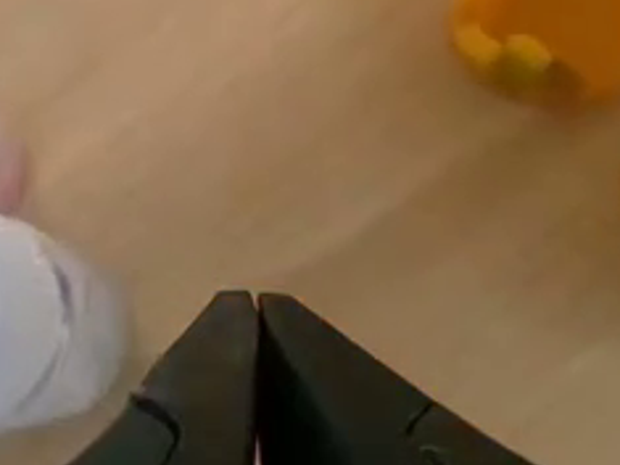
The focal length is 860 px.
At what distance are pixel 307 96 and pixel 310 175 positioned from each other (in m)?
0.016

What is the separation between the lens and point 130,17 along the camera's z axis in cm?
17.8

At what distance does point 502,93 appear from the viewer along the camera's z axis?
0.171 meters

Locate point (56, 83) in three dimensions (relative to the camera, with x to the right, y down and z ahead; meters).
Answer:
(-0.054, -0.032, 0.177)

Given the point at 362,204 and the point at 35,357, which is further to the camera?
the point at 362,204

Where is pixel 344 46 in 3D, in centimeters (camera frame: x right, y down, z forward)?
(0.6, -3.8, 17.5)

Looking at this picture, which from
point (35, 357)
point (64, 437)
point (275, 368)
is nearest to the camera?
point (275, 368)

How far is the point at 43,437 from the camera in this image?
16.2 cm

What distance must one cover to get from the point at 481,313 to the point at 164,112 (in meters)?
0.073

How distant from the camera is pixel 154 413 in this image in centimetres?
7.2

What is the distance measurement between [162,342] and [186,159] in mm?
37

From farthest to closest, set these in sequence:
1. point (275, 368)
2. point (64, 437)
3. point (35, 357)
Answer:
point (64, 437)
point (35, 357)
point (275, 368)

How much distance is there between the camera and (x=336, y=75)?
0.571 ft

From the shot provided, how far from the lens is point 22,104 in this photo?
17.7cm

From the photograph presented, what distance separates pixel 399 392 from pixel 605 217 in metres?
0.100

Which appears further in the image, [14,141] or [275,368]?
[14,141]

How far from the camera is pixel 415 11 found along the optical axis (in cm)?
17.5

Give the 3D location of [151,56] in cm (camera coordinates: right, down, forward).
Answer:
(-3.4, -3.7, 17.6)

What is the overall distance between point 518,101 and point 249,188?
0.054 meters

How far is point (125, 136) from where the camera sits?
6.86 inches

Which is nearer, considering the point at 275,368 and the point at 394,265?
the point at 275,368

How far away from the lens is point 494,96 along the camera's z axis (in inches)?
6.74
